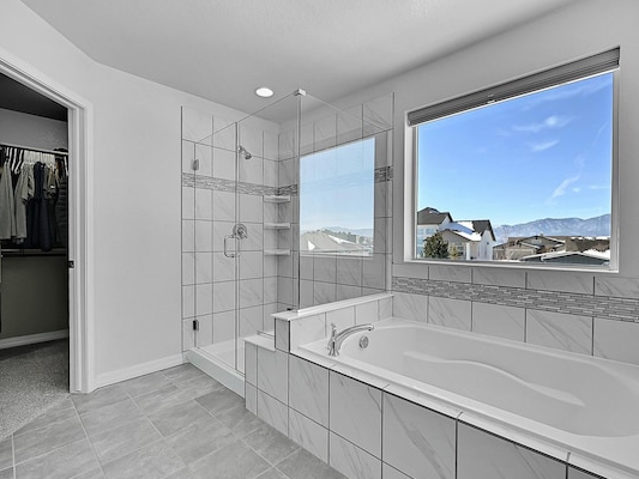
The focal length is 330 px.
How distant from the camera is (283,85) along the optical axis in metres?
2.81

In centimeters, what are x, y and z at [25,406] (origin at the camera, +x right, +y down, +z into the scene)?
(-192, 109, 205)

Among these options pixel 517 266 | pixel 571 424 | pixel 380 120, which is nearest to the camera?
pixel 571 424

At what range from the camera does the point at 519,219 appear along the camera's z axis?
2186mm

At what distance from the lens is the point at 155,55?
2300mm

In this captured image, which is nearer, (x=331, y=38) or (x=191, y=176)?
(x=331, y=38)

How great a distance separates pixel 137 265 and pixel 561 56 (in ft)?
10.3

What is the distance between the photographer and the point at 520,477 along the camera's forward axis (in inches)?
41.9

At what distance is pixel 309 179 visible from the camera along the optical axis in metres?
2.29

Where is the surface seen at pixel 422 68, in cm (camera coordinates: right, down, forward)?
(76, -128, 252)

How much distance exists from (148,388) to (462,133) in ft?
9.74

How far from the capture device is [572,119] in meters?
1.99

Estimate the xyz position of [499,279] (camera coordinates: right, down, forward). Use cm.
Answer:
(114, 26, 217)

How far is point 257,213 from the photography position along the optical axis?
8.53ft

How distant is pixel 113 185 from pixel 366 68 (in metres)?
2.12

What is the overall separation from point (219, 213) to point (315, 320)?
4.78 ft

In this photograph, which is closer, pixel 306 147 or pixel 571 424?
pixel 571 424

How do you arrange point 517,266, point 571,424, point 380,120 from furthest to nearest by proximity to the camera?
1. point 380,120
2. point 517,266
3. point 571,424

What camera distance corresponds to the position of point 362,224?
256 centimetres

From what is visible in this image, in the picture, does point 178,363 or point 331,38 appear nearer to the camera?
point 331,38

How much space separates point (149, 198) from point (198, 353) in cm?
138

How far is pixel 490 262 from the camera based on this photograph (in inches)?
89.5

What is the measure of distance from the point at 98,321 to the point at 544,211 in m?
3.11
